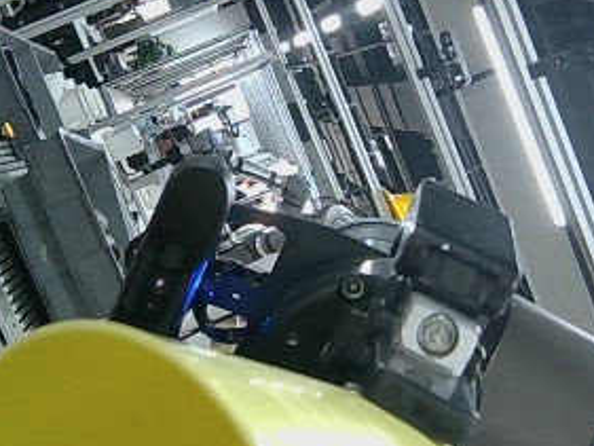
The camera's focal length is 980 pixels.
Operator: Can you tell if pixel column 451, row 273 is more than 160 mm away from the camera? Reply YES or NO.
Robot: YES
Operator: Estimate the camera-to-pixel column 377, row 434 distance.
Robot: 175 mm
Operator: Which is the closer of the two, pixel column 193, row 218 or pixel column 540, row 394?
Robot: pixel column 193, row 218
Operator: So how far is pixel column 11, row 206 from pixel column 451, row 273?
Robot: 1826 mm
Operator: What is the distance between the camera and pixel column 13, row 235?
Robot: 1981 mm
